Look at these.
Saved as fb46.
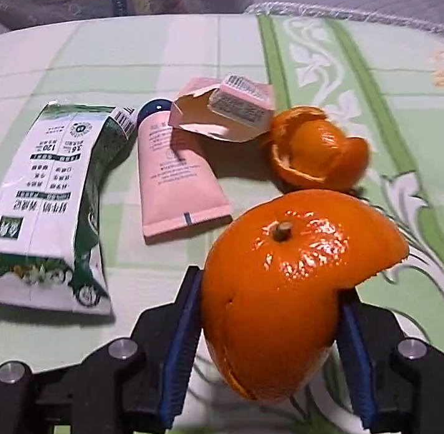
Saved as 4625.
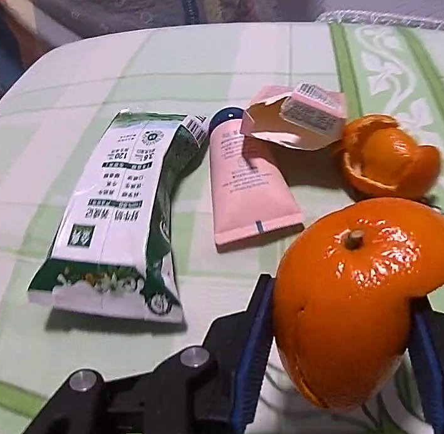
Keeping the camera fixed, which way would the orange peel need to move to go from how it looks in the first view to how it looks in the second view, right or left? right
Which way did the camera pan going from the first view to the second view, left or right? left
